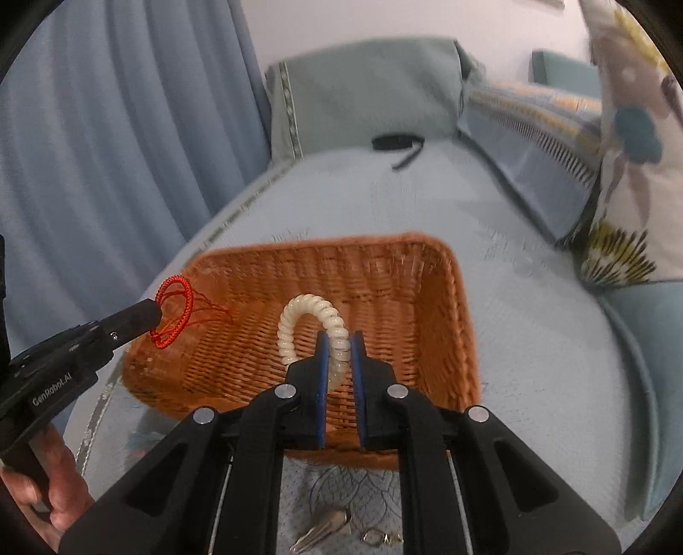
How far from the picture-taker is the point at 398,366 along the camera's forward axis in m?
0.198

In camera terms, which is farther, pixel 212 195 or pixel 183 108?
pixel 212 195

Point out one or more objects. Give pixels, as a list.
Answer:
- white spiral coil bracelet (307, 316)
- silvery clip (319, 534)

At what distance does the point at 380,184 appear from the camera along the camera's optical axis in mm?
529

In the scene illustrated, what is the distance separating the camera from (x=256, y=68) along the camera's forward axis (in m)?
0.873

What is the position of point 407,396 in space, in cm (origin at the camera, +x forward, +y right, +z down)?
(7.8, 2.2, 3.9)

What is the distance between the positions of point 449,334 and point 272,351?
0.511 ft

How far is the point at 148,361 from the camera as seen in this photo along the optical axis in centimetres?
19.8

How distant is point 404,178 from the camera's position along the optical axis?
53.7cm

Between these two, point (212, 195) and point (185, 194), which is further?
point (212, 195)

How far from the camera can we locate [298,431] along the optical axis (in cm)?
6.6

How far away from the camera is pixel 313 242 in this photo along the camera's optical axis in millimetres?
262

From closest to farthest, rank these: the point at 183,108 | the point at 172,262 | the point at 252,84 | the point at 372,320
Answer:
the point at 372,320, the point at 172,262, the point at 183,108, the point at 252,84

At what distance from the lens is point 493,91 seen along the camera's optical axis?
1.695ft

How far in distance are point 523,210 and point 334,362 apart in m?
0.459

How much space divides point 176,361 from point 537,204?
1.799ft

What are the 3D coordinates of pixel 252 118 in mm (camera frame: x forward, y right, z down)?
(897, -364, -655)

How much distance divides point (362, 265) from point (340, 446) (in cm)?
17.0
